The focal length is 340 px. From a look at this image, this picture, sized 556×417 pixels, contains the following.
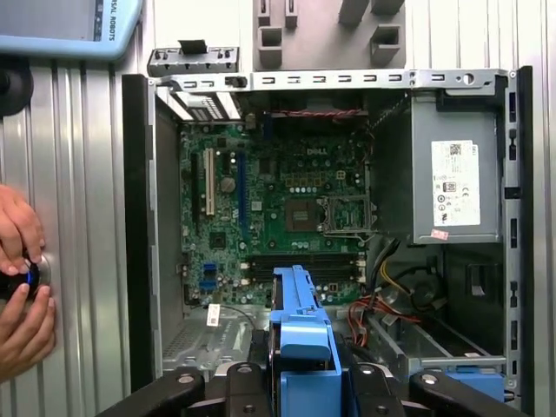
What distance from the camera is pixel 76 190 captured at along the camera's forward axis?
47.4 cm

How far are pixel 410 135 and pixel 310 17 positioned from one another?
25.5cm

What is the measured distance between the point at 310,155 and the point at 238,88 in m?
0.177

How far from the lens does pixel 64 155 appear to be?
1.552 ft

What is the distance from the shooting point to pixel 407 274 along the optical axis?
0.465 metres

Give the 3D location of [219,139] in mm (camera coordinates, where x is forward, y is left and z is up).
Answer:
(452, 77, 97)

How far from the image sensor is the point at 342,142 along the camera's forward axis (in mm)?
453

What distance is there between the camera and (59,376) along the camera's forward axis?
1.570 ft

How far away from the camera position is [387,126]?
0.382m

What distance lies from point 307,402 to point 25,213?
48.2cm

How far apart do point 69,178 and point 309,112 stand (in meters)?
0.361

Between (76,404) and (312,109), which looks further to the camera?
(76,404)

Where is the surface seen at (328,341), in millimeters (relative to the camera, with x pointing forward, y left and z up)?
(127, -19, -48)

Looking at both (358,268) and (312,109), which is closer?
(312,109)

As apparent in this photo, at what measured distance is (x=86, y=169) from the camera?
474mm

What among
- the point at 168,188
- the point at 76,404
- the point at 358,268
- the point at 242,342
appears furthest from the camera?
the point at 76,404

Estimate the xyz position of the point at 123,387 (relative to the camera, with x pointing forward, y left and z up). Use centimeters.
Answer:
(48.0, 21.8, -24.6)

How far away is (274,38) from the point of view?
1.437 ft

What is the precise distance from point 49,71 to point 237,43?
0.864 feet

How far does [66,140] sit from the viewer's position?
1.550 feet

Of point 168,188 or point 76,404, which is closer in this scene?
point 168,188

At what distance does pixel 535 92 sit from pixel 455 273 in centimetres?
27.9

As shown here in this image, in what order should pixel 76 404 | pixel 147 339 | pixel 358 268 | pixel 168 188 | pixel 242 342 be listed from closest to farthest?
pixel 147 339
pixel 242 342
pixel 168 188
pixel 358 268
pixel 76 404
